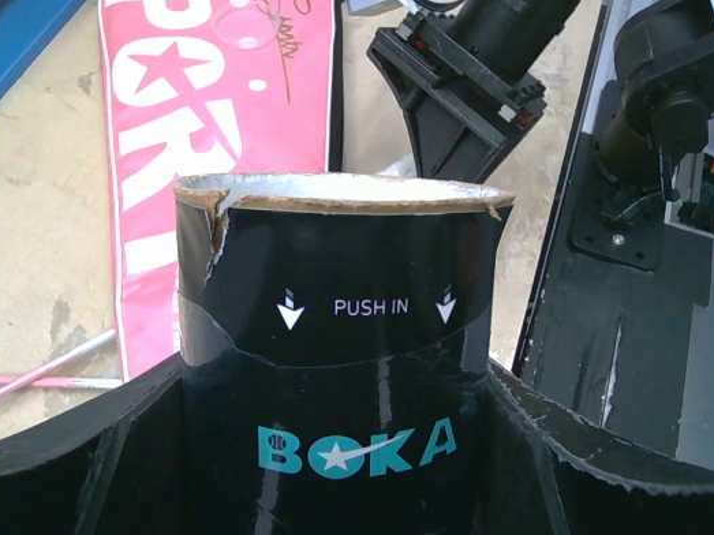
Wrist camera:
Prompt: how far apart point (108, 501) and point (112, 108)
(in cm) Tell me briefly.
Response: Close to 45.5 cm.

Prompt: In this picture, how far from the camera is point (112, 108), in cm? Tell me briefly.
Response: It's 46.2 cm away.

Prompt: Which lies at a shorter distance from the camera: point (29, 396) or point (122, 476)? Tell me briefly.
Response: Closer: point (122, 476)

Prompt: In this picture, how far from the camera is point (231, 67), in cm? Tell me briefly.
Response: Maybe 48.2 cm.

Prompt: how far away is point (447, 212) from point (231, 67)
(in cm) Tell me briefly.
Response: It comes to 45.5 cm.

